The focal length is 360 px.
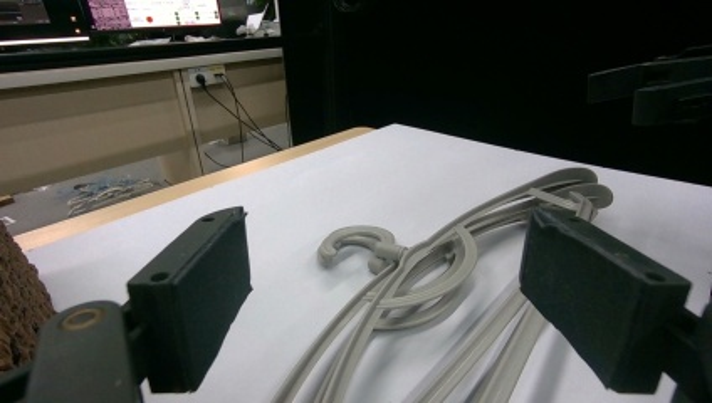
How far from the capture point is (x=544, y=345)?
25.1cm

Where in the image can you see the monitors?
[151,14]

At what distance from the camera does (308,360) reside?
23.0cm

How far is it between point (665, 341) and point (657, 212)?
0.44 metres

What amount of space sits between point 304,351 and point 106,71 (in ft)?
5.20

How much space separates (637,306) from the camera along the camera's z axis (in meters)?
0.06

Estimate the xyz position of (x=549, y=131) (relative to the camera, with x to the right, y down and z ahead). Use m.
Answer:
(0.490, -0.173, 0.906)

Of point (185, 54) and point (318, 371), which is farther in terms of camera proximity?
point (185, 54)

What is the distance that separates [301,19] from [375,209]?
121.6cm

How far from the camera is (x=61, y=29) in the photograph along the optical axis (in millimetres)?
1962

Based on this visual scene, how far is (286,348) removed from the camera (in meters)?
0.25

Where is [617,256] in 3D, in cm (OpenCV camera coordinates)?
(5.1, 1.1, 7.0)

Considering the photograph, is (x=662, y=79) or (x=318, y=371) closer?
(x=318, y=371)

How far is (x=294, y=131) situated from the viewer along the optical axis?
165.8 centimetres

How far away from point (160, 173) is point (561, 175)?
231.5cm

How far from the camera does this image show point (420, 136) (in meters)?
0.68

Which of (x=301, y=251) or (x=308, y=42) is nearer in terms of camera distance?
(x=301, y=251)

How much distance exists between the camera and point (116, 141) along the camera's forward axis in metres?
1.53
